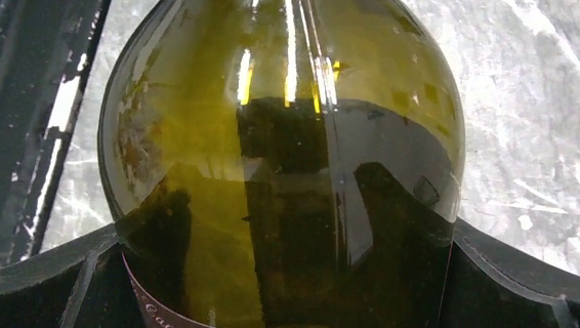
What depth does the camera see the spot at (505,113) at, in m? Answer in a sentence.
The photo places the spot at (505,113) at a depth of 0.246 metres.
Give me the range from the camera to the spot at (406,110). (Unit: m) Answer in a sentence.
Along the camera's viewing axis, the spot at (406,110) is 0.075 metres out.
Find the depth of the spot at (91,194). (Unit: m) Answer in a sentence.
The spot at (91,194) has a depth from the camera of 0.249 metres.
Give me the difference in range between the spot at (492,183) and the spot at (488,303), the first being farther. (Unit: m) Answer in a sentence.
The front-to-back separation from the spot at (488,303) back to the spot at (492,183) is 0.161 metres.
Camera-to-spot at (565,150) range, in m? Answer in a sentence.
The distance from the camera to the spot at (565,150) is 0.239 metres.
